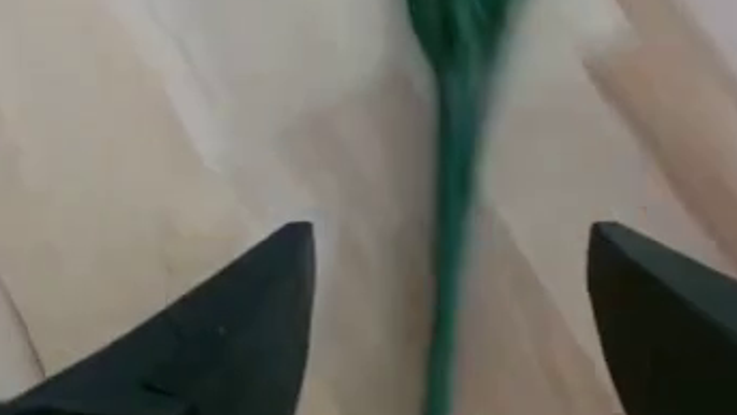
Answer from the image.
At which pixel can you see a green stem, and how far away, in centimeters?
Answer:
[450, 192], 13.3 centimetres
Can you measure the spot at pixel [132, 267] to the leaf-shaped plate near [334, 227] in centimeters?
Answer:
I don't see any leaf-shaped plate in this image.
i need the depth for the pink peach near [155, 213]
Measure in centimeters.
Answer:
I'd need a view that shows the pink peach, and this one doesn't.
